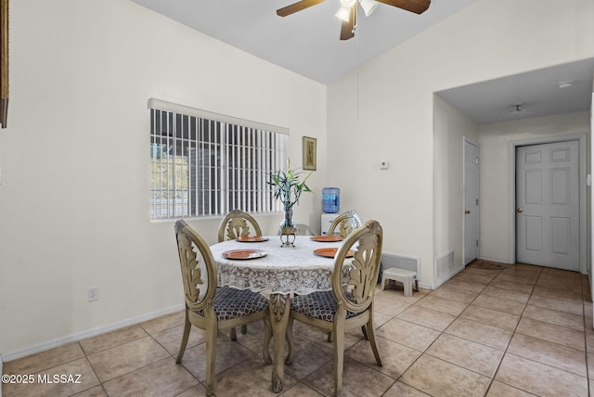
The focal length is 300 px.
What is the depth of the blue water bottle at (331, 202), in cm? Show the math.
Edges: (330, 187), (330, 213)
Actual span ~ 38.7 cm
Span in the image = 213 - 187 = 26 px
Depth = focal length * actual span / span in the image = 300 * 38.7 / 26 = 446.5 cm
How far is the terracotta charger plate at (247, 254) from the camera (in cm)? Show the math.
Edges: (222, 254), (267, 254)
Actual span ~ 29.5 cm
Span in the image = 267 - 222 = 45 px
Depth = focal length * actual span / span in the image = 300 * 29.5 / 45 = 196.7 cm
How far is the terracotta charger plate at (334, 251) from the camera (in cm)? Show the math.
Edges: (313, 253), (354, 253)
Actual span ~ 27.3 cm
Span in the image = 354 - 313 = 41 px
Depth = focal length * actual span / span in the image = 300 * 27.3 / 41 = 199.8 cm
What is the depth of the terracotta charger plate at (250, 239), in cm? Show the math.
Edges: (236, 239), (268, 239)
Actual span ~ 27.7 cm
Span in the image = 268 - 236 = 32 px
Depth = focal length * actual span / span in the image = 300 * 27.7 / 32 = 259.7 cm
